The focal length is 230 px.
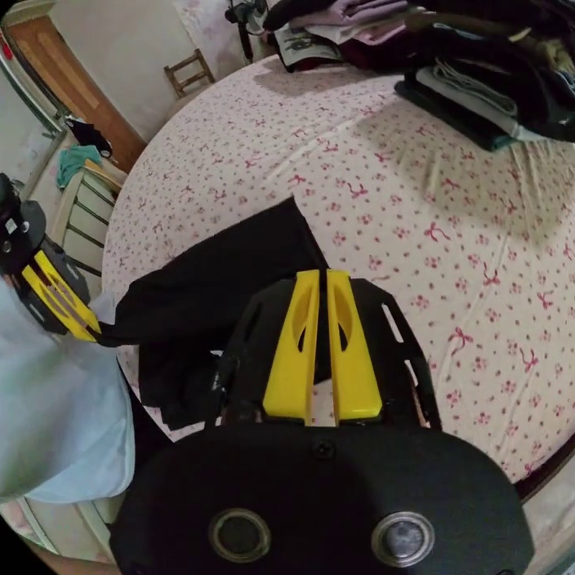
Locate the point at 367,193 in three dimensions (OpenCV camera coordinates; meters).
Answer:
(0.104, -0.126, 0.276)

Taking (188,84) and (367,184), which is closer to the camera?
(367,184)

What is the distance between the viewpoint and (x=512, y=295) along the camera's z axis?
17.8 cm

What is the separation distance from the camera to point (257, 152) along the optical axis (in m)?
0.370

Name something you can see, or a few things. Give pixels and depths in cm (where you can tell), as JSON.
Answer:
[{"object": "bed sheet", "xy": [434, 220], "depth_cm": 23.6}, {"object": "fan", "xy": [245, 11]}]

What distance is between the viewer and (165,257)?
353 millimetres

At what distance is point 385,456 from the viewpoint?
42 mm

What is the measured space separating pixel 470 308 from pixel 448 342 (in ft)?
0.153

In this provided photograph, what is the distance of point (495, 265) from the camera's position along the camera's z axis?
195 mm

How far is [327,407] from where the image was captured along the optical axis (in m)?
0.213

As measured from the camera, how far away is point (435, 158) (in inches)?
10.25

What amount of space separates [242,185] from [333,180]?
5.82 inches

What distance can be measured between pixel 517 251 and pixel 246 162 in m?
0.440

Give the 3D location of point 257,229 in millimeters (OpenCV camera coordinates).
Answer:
(-41, -77, 303)

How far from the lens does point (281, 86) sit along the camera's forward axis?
0.452 metres

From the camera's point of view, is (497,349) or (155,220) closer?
(497,349)

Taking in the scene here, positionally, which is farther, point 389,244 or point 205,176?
point 205,176
